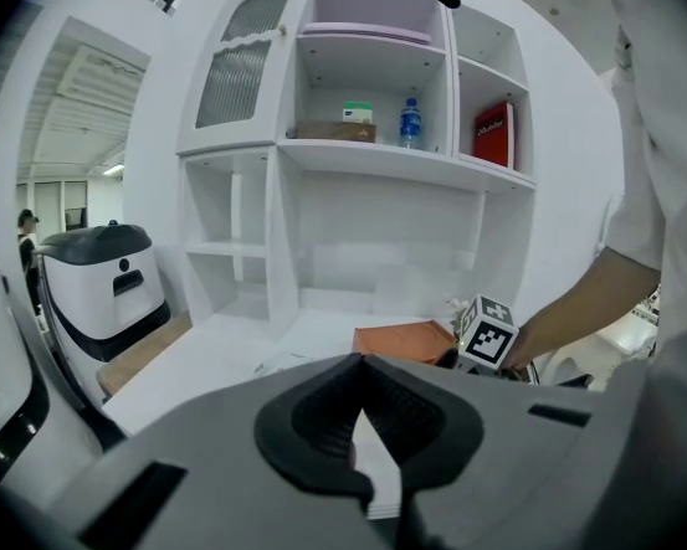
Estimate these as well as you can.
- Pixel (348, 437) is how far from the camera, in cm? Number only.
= 8.9
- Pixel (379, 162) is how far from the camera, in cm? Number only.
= 43.8
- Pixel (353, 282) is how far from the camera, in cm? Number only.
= 75.5
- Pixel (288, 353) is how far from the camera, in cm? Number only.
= 42.2
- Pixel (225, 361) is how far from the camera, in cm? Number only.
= 41.9
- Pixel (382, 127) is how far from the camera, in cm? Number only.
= 53.7
